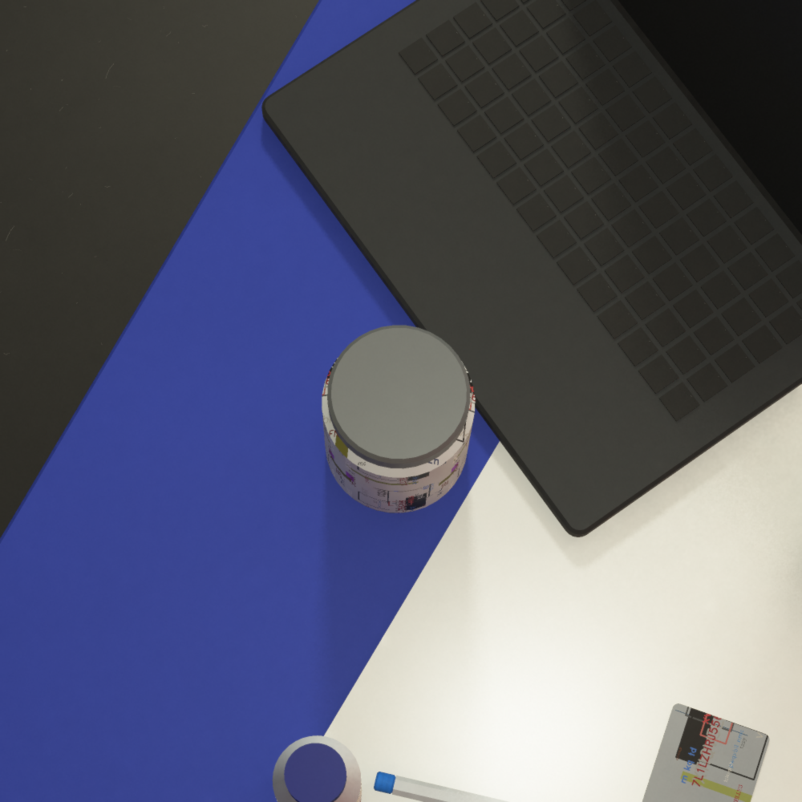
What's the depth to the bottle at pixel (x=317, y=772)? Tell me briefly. In this image, the depth of the bottle at pixel (x=317, y=772) is roughly 1.10 m.
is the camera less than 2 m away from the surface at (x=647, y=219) yes
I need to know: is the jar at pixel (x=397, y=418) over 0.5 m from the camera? yes
